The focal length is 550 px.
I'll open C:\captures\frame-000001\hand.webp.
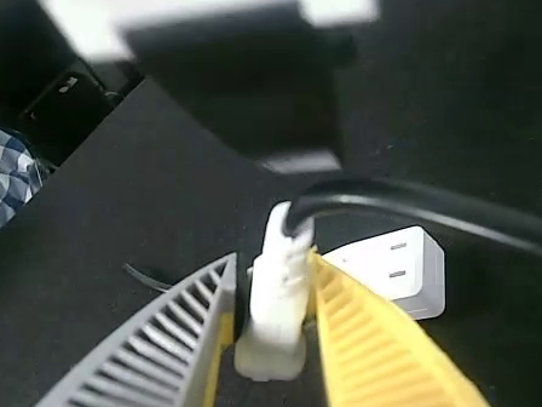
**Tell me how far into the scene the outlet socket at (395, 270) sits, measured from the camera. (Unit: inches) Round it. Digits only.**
8

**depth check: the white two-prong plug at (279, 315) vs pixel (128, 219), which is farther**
pixel (128, 219)

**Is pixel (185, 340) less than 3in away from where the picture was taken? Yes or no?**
No

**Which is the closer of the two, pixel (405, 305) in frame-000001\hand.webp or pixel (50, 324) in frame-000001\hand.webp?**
pixel (405, 305) in frame-000001\hand.webp

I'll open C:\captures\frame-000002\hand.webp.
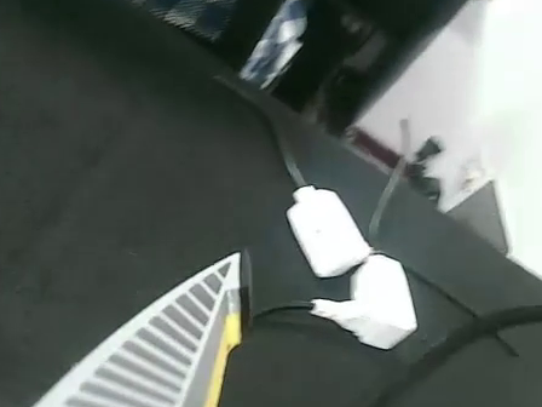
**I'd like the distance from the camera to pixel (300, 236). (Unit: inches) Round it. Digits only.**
13

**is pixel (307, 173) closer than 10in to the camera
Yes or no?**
No

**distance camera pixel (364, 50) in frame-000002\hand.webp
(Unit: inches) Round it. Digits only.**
58

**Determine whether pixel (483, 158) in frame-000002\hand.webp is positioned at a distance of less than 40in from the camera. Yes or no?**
No

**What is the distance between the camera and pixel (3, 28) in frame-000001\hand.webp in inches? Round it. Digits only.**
50

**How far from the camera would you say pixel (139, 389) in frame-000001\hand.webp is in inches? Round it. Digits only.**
3

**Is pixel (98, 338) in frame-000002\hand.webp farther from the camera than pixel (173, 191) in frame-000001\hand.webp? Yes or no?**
No

